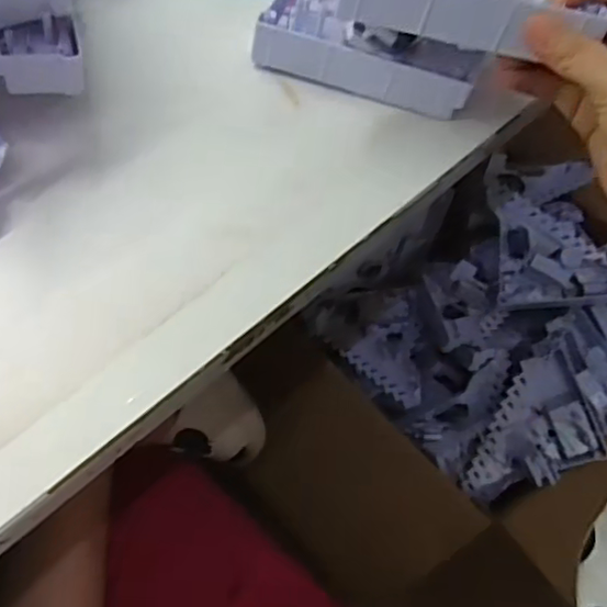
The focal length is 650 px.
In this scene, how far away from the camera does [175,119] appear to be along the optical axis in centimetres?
42.5

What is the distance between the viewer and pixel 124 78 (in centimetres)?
42.9

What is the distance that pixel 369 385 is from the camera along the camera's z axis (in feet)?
2.590

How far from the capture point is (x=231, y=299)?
1.203 ft

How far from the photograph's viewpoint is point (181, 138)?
42.0 centimetres

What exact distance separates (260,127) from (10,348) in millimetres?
211

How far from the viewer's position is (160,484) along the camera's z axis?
527 millimetres

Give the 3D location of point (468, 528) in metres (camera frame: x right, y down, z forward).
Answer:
(0.174, 0.248, 0.724)

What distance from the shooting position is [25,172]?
37.7 centimetres

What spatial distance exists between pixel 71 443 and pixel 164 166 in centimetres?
18.7

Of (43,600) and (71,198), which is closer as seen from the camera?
(71,198)

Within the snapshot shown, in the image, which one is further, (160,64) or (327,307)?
(327,307)

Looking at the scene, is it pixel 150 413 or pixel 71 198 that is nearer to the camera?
pixel 150 413

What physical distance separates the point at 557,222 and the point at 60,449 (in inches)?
27.42

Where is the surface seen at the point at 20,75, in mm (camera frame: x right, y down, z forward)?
(-161, -128, 365)

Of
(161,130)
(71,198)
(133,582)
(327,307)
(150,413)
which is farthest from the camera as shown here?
(327,307)

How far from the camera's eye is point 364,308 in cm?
83.8

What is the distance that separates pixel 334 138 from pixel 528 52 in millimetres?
107

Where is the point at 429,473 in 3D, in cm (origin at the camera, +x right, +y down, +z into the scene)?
(13.7, 19.6, 75.4)

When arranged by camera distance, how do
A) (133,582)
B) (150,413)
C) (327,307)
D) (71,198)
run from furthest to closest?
1. (327,307)
2. (133,582)
3. (71,198)
4. (150,413)

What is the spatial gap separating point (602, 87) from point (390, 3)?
0.376ft

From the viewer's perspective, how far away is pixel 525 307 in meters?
0.824

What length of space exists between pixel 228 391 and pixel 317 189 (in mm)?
232
